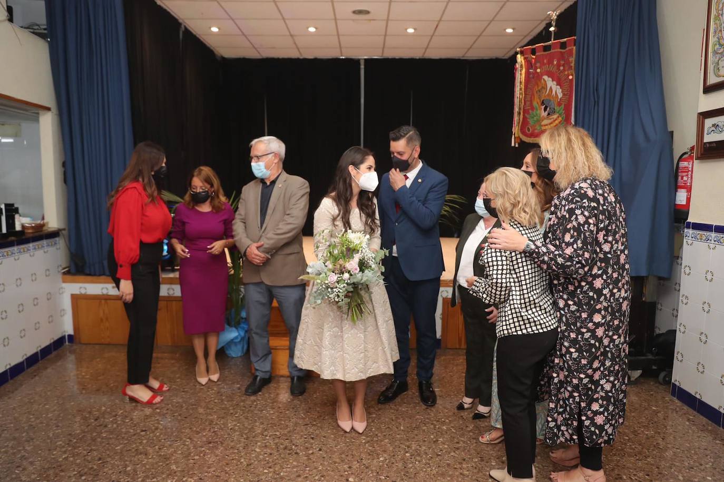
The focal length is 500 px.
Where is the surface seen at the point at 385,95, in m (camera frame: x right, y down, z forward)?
(0.43, -2.60, 8.88)

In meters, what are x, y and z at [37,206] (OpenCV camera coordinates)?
(-2.59, -0.28, 3.98)

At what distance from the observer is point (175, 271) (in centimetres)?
423

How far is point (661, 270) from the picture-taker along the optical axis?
129 inches

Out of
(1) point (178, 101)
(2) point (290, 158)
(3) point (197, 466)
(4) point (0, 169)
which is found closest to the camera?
(3) point (197, 466)

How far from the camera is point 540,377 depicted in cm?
222

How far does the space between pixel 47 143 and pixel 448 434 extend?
3656mm

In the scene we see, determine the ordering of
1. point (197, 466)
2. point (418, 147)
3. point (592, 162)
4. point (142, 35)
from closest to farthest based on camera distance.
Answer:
point (592, 162), point (197, 466), point (418, 147), point (142, 35)

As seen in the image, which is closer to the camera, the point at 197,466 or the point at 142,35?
the point at 197,466

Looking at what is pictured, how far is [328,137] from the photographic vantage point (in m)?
9.02

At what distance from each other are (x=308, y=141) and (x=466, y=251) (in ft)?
22.2

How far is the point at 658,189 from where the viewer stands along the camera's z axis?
326cm

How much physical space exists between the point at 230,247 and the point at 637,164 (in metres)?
2.87

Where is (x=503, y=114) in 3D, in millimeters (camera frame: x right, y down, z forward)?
(2415, -2159, 8516)

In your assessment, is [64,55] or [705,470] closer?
[705,470]

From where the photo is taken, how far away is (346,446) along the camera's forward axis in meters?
2.56

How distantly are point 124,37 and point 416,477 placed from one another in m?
3.75

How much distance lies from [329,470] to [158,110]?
464 cm

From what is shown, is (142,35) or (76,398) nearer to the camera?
(76,398)

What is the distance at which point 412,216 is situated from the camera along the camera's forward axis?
2797mm

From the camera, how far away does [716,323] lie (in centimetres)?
278

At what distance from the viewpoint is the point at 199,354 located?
134 inches

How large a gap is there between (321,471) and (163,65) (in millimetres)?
5151
